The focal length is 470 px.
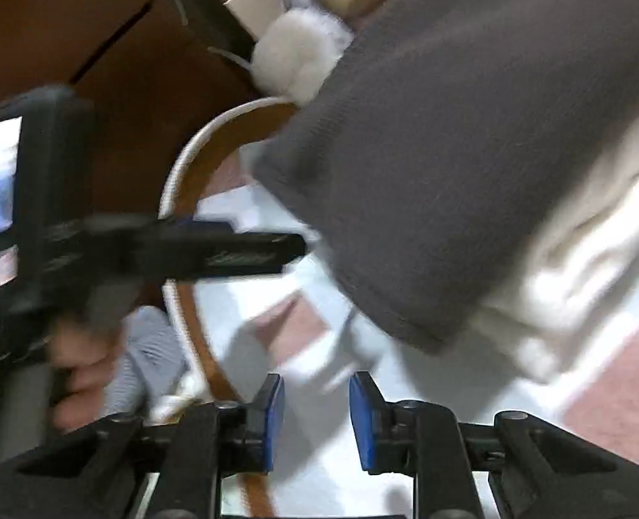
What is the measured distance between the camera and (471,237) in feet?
0.620

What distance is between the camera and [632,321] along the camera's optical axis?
0.215m

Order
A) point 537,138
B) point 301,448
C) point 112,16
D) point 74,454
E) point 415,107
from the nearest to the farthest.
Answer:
point 74,454 < point 537,138 < point 415,107 < point 301,448 < point 112,16

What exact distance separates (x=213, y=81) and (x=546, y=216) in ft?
1.253

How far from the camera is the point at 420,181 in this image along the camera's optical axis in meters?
0.208

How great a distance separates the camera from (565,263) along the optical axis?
7.83 inches

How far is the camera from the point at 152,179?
486 mm

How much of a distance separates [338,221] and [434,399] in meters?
0.117

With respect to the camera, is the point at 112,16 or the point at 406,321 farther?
the point at 112,16

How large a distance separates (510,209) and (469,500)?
15.1 cm

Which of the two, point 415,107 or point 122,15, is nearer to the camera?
point 415,107

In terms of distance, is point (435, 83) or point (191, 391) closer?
point (435, 83)

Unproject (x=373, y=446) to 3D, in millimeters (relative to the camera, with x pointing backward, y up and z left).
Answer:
(-95, -39, -12)

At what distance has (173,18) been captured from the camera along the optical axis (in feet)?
1.359

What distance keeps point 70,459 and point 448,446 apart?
70mm

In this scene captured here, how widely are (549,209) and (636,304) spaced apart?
91 millimetres

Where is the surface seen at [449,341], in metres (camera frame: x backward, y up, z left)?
(-0.196, -0.034, -0.055)

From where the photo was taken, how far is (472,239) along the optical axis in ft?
0.620

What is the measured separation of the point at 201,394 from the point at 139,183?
0.787ft

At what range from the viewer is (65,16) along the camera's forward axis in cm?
36.6

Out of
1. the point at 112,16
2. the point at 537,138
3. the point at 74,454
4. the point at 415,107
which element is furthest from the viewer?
the point at 112,16

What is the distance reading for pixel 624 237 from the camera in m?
0.203

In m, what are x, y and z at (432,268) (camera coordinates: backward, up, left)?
(-0.192, -0.003, -0.046)
